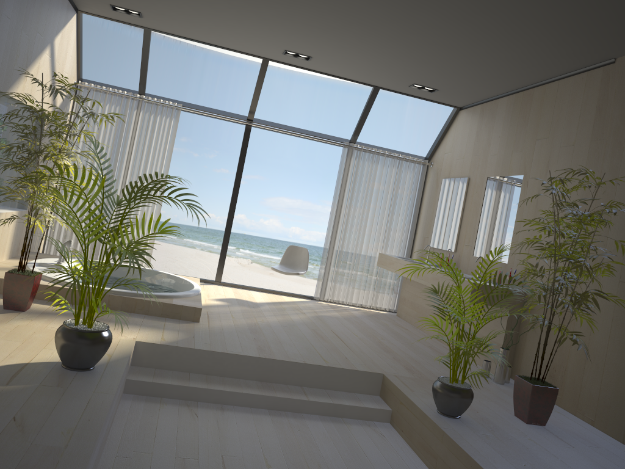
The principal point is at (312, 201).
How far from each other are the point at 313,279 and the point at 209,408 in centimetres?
1383

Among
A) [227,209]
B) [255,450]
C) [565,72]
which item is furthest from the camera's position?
[227,209]

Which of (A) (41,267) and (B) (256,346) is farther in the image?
(A) (41,267)

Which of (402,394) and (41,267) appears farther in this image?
(41,267)

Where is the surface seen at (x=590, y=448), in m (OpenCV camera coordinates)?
(1.70, 1.51, 3.31)

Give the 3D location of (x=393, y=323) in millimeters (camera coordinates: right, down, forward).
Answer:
(970, 1450, 6432)

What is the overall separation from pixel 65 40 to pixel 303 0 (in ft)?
9.01

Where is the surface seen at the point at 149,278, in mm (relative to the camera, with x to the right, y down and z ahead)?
(-1792, 835, 5929)

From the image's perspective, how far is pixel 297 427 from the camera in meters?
3.43

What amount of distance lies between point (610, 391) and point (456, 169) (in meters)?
3.32

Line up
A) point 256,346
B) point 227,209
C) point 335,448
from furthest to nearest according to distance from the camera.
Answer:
point 227,209 → point 256,346 → point 335,448

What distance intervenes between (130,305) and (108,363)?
4.41 feet

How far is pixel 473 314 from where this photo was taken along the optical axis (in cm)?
337

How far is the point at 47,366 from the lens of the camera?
9.63 ft

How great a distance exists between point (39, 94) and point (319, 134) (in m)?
3.32

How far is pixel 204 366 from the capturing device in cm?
381

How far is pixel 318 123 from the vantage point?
17.3 meters

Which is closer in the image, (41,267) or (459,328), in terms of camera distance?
(459,328)

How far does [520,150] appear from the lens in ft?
17.4

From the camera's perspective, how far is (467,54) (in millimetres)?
4835

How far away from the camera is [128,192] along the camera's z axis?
3140 millimetres

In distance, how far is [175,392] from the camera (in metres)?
3.51

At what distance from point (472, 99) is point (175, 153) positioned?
467 inches
